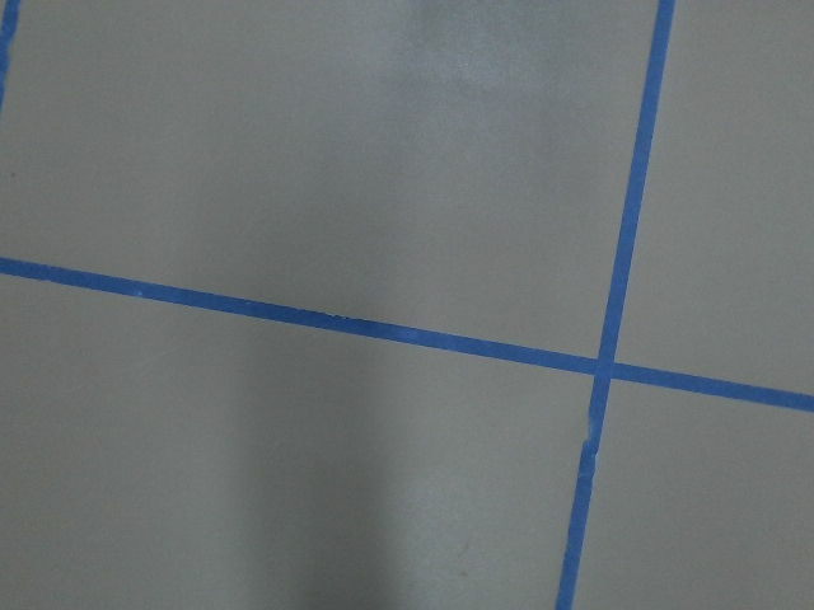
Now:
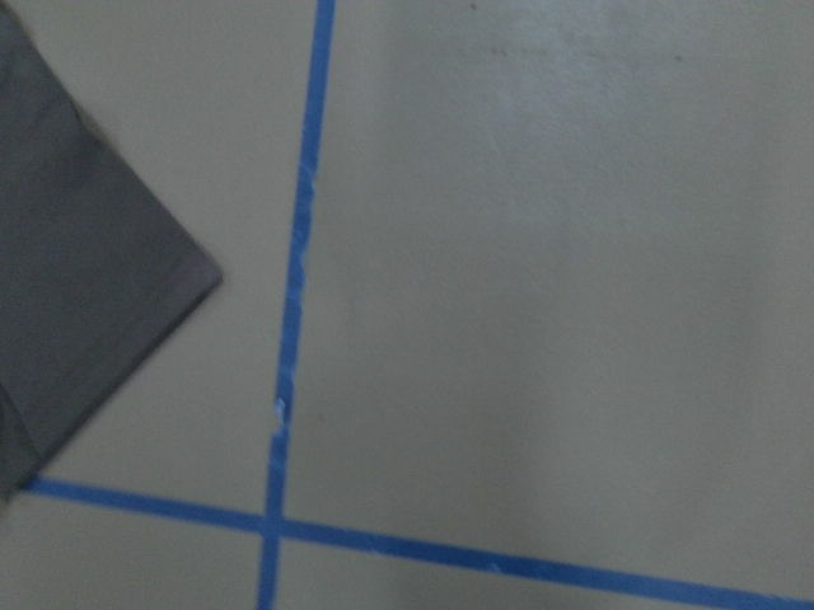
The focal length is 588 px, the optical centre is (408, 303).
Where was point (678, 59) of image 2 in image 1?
out of view
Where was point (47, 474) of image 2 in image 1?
out of view
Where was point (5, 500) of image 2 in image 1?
out of view
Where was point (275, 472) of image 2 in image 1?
out of view
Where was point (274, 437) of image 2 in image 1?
out of view
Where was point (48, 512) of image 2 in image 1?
out of view
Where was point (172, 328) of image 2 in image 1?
out of view
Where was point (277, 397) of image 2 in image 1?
out of view
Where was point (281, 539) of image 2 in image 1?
out of view
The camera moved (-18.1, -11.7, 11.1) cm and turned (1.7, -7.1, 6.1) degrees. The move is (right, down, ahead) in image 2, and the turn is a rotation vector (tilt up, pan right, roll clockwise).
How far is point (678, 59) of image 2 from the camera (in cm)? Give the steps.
Match in image 1: out of view, so can't triangulate
Depth ≈ 27.2 cm
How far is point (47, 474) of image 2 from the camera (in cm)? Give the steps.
Match in image 1: out of view, so can't triangulate
Depth ≈ 31.2 cm
